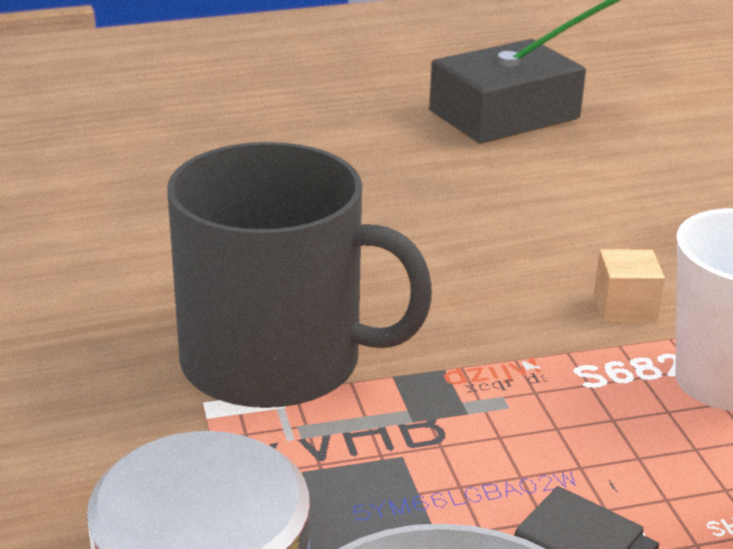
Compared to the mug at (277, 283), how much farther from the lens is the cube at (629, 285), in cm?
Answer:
9.3 centimeters
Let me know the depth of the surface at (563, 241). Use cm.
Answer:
72.6 centimeters
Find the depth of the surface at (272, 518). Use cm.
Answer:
47.1 centimeters
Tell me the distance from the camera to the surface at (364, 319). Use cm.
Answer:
65.2 centimeters
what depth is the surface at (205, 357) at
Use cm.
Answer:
58.0 centimeters
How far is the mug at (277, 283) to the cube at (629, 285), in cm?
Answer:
19.7 centimeters
